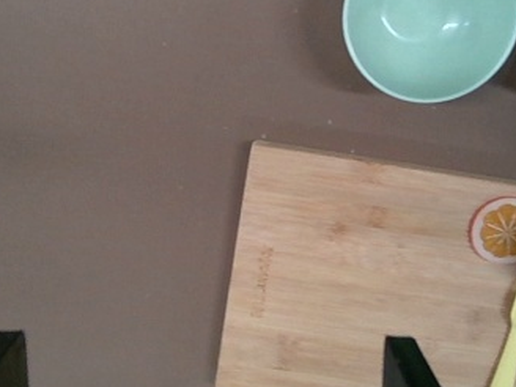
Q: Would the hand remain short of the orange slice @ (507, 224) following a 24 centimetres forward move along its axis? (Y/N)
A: Y.
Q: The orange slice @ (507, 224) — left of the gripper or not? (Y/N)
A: N.
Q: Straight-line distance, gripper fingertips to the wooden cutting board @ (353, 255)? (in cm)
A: 36.0
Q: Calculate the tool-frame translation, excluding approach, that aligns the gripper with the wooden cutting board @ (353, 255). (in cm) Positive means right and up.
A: 9.9, -8.6
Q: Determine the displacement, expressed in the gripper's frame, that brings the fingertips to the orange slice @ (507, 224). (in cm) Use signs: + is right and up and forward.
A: 21.9, -5.4, 31.7
